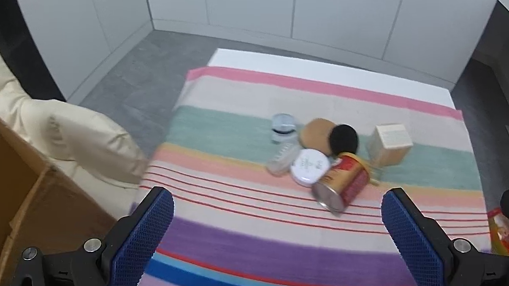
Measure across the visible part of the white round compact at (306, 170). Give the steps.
True size ~ 5.8 cm
Edge pixels: (298, 184), (320, 151)
Size in pixels = sqrt((320 - 298)**2 + (184 - 151)**2) = 40 px
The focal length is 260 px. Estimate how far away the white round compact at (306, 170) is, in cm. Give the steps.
Distance = focal length * true size / size in pixels = 260 * 5.8 / 40 = 37.7 cm
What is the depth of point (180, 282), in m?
0.253
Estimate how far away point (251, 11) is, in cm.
121.9
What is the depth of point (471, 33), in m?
0.899
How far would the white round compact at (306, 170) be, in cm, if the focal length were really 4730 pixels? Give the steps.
Distance = focal length * true size / size in pixels = 4730 * 5.8 / 40 = 685.9 cm
